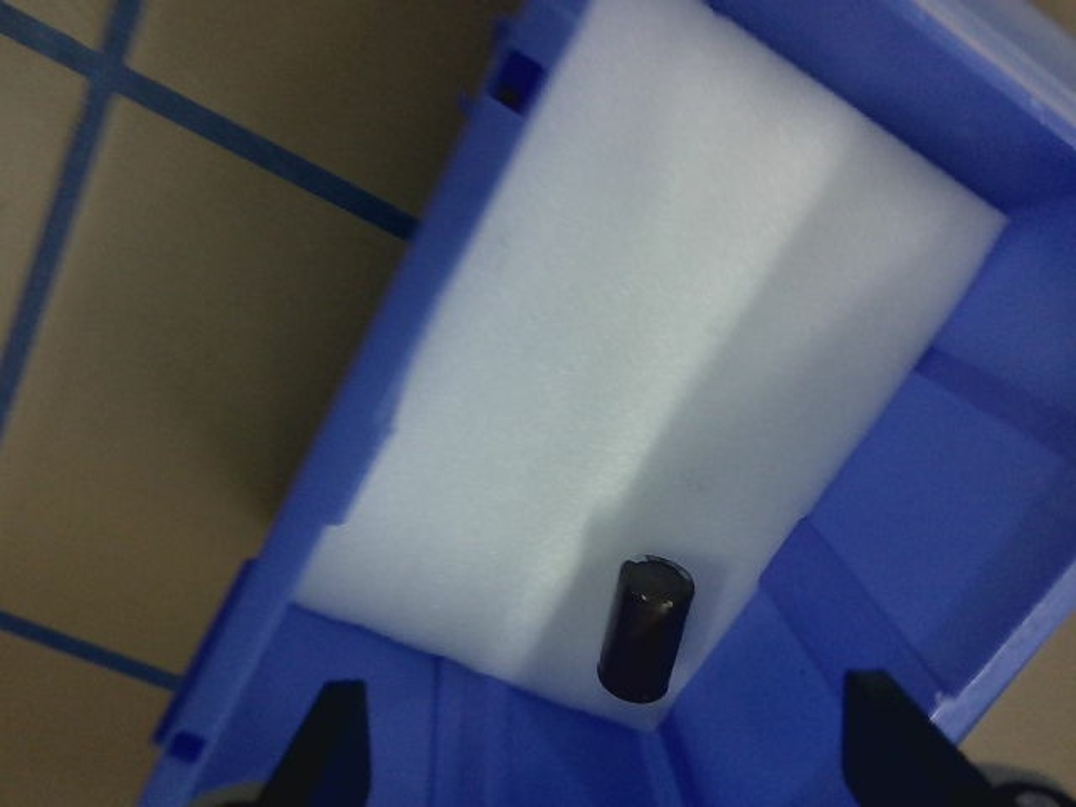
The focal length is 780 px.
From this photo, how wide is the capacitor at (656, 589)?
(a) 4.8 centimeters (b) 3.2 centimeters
(b) 3.2 centimeters
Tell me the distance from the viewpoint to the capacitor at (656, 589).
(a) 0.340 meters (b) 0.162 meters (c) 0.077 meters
(a) 0.340 meters
